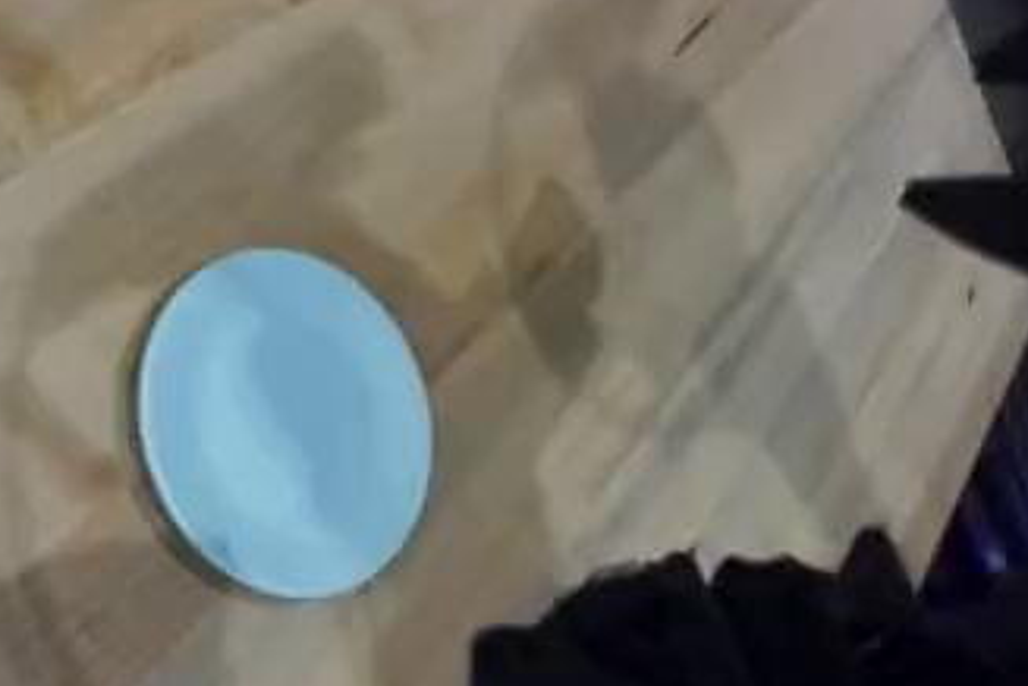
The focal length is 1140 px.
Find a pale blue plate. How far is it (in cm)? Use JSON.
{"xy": [281, 385], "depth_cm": 37.5}
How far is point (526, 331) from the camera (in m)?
0.468
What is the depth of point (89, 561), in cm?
32.7
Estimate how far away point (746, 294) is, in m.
0.589
